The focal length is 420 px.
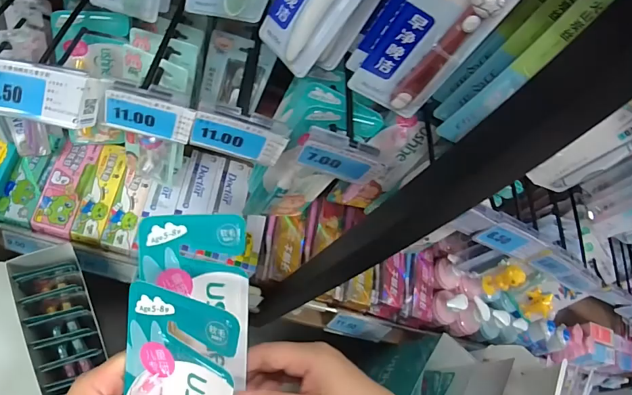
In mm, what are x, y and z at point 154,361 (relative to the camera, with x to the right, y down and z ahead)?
(-96, 100, 226)

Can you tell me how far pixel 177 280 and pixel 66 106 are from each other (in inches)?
5.70

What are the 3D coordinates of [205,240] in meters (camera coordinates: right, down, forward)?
(-0.073, 0.028, 0.269)

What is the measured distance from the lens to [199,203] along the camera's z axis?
54.9 cm

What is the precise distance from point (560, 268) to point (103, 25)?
524 mm

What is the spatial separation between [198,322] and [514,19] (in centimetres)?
30.7

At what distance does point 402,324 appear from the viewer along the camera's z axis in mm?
646

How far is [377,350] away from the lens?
71.0 centimetres

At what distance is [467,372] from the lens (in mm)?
546

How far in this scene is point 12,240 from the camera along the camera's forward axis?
1.472 feet

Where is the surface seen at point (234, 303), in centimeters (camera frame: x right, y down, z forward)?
(-5.6, 7.4, 28.0)

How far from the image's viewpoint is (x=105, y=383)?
0.717 ft

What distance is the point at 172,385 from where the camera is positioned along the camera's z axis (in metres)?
0.225

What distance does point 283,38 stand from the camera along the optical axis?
286 mm

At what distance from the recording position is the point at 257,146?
0.303 meters
